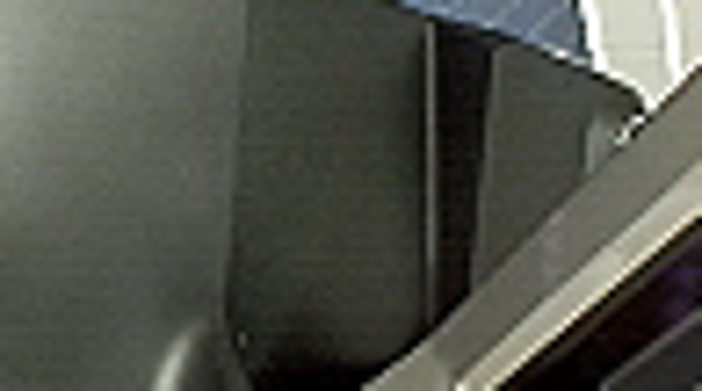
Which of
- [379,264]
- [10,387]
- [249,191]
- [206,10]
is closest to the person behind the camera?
[10,387]

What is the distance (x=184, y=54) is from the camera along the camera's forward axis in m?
0.305

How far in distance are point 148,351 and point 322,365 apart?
13.5cm

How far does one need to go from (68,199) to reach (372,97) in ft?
0.739

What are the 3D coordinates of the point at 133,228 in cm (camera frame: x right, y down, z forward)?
(-9.9, 1.5, 28.8)

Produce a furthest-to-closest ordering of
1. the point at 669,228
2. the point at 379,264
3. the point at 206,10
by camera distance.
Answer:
the point at 379,264 → the point at 206,10 → the point at 669,228

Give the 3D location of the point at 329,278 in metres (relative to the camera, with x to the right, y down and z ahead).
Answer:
(-0.014, 0.052, 0.404)

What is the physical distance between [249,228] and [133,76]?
115mm

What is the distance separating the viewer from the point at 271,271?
376mm

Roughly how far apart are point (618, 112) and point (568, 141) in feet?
0.234

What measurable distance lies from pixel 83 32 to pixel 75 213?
7.7 centimetres

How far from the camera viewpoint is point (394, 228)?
442 millimetres

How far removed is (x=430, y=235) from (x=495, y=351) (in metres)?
0.220

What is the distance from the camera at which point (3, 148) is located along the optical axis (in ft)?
0.817

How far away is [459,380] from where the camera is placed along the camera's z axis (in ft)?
0.823

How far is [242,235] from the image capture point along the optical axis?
1.197 ft

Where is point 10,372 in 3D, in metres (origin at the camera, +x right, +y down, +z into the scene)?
(-0.143, 0.074, 0.251)

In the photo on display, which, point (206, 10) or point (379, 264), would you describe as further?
point (379, 264)

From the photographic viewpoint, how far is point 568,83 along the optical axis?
50.2 cm

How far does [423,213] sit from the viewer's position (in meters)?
0.460

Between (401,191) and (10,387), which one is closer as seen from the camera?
(10,387)

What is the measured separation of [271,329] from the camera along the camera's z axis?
0.373 meters
